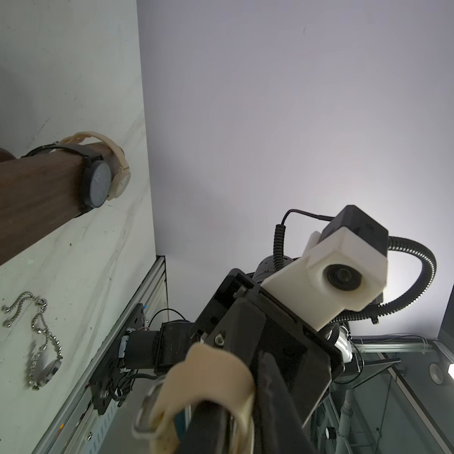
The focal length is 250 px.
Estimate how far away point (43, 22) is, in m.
0.279
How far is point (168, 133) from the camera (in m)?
0.683
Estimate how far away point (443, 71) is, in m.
0.662
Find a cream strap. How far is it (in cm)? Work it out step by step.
Position in the image: (213, 377)
Opposite edges: (156, 398), (254, 398)
Apparent span = 254 - 156 = 98 px
True span ≈ 2.9 cm
Distance = focal length × true span / apparent span = 250 × 2.9 / 98 = 7.4 cm
